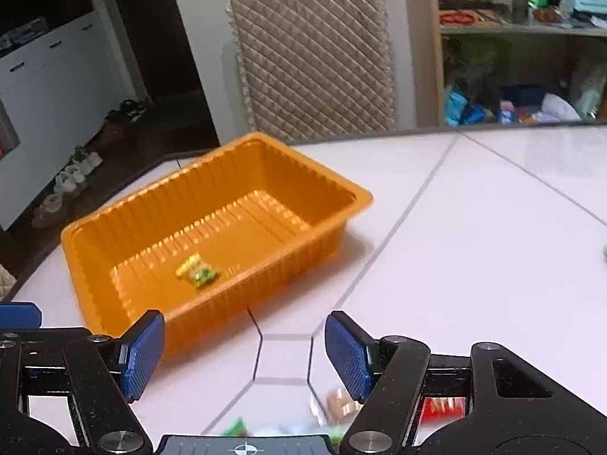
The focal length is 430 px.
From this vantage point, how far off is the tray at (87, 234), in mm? Estimated at 468 mm.
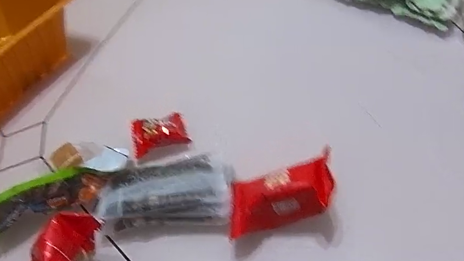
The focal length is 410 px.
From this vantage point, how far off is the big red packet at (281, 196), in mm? Estimated at 212 mm.
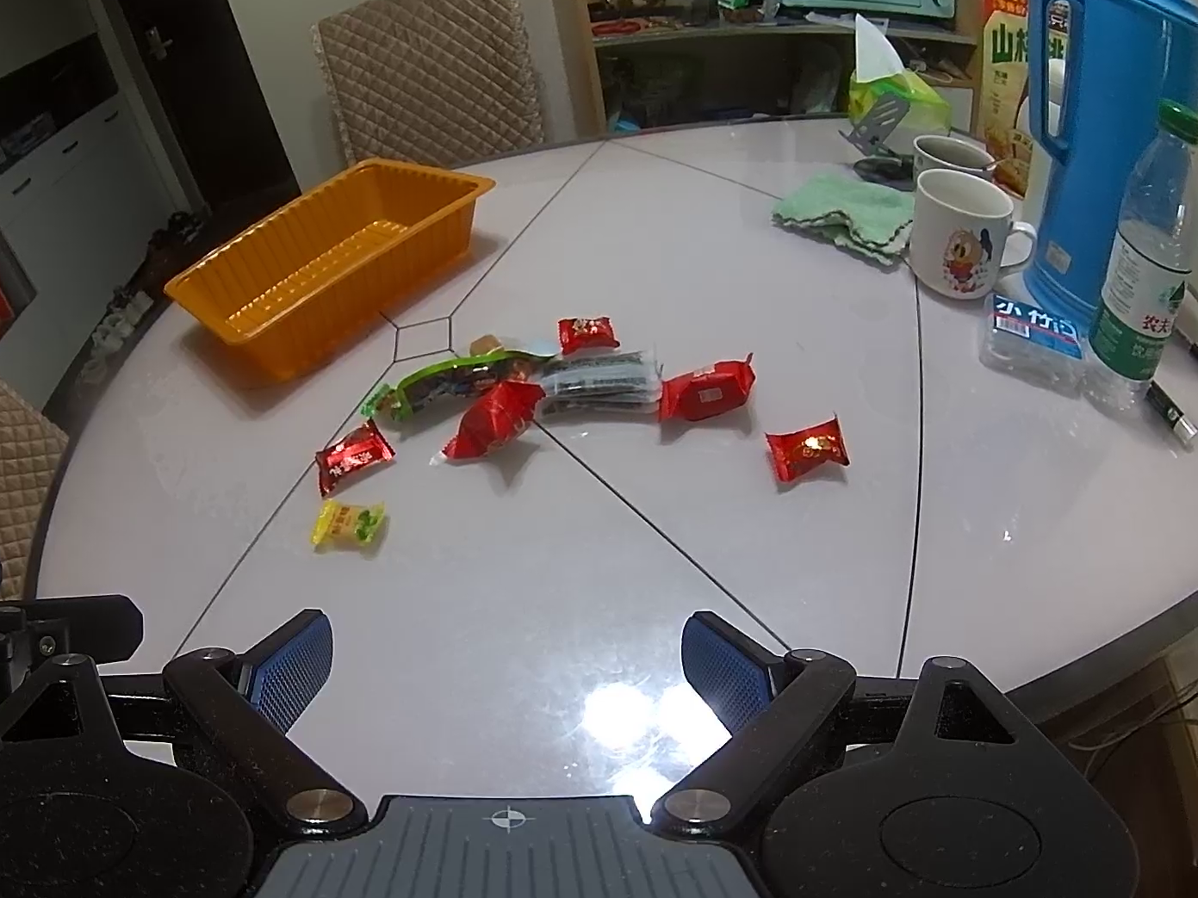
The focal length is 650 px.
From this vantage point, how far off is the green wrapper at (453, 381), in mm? Estimated at 425 mm.
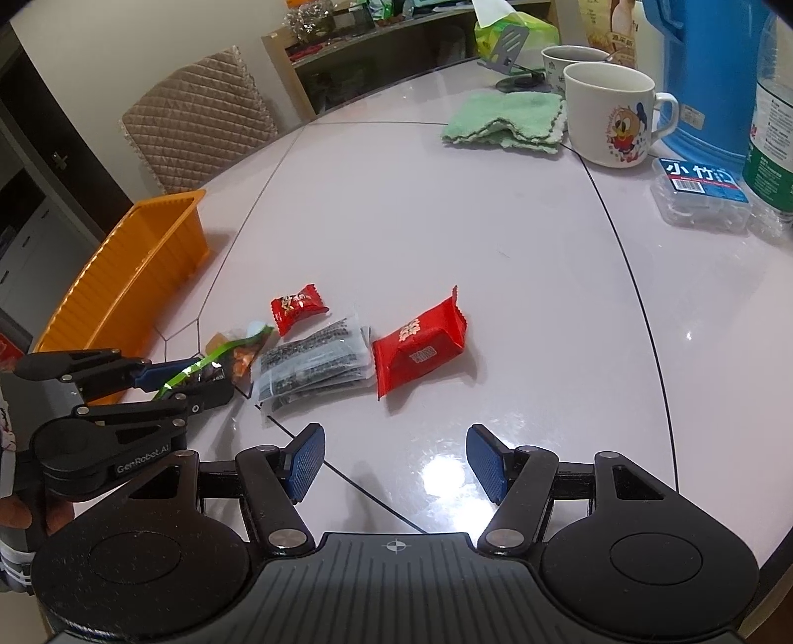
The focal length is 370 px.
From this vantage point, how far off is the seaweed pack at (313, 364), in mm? Estimated at 218 mm.
